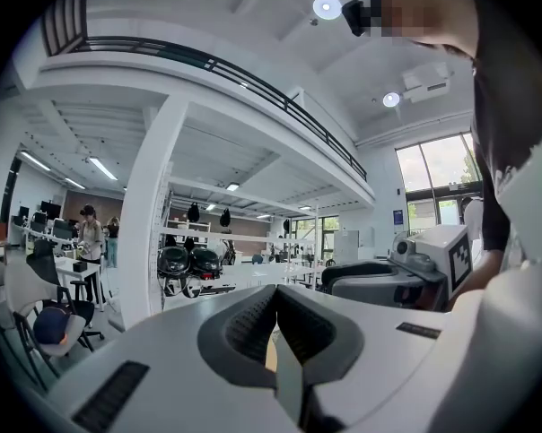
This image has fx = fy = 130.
The depth of the point at <264, 119> is 1.44 meters.
The depth of the point at <285, 175> is 2.93 meters.
The depth of the point at <265, 137> is 1.51 meters.
The depth of the point at <266, 194> is 4.21 meters.
The depth of the point at <241, 246> is 5.72 meters.
The depth of the point at <292, 94> is 2.85 meters.
In this image, the depth of the point at <355, 128> is roughly 3.82 meters.
The direct distance between the point at <264, 119> and the point at <285, 175> works out to 1.57 meters.
